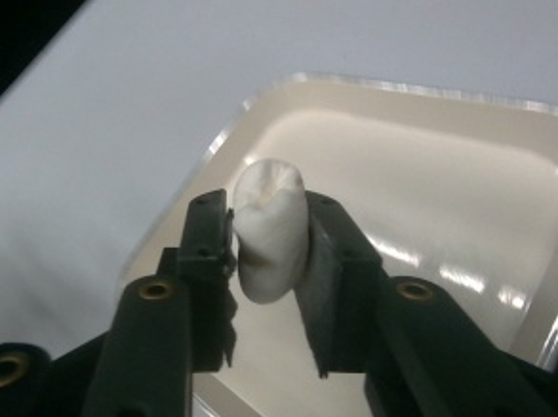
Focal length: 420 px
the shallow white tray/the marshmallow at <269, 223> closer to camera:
The marshmallow.
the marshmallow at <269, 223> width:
1.6 centimetres.
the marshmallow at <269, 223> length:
3.2 centimetres.
